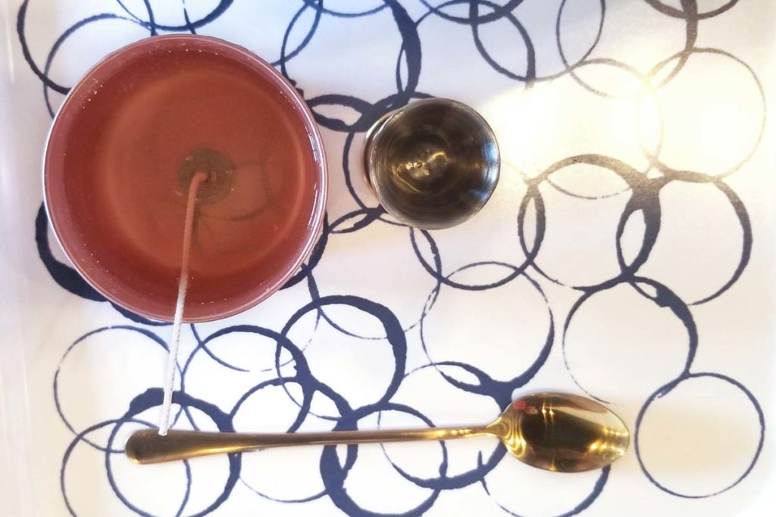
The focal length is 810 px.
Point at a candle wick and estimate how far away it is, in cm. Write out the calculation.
Pixel: (180, 303)
Edge pixels: (161, 434), (196, 173)
Size in pixels = √((196 − 161)² + (434 − 173)²) = 263 px
Physical size ≈ 7.2 cm
Depth = focal length × physical size ÷ size in pixels = 810 × 7.2 ÷ 263 = 22.2 cm
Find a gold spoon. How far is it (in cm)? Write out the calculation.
Pixel: (517, 428)
Edge pixels: (125, 447), (625, 431)
Size in pixels = √((625 − 125)² + (447 − 431)²) = 500 px
Physical size ≈ 14.6 cm
Depth = focal length × physical size ÷ size in pixels = 810 × 14.6 ÷ 500 = 23.7 cm
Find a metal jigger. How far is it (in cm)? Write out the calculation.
Pixel: (432, 163)
Edge pixels: (364, 159), (499, 166)
Size in pixels = √((499 − 364)² + (166 − 159)²) = 135 px
Physical size ≈ 3.7 cm
Depth = focal length × physical size ÷ size in pixels = 810 × 3.7 ÷ 135 = 22.2 cm
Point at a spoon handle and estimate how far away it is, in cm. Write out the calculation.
Pixel: (248, 441)
Edge pixels: (127, 447), (487, 431)
Size in pixels = √((487 − 127)² + (447 − 431)²) = 360 px
Physical size ≈ 10.4 cm
Depth = focal length × physical size ÷ size in pixels = 810 × 10.4 ÷ 360 = 23.4 cm
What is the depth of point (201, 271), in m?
0.228
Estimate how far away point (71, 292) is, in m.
0.235
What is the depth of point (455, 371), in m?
0.239
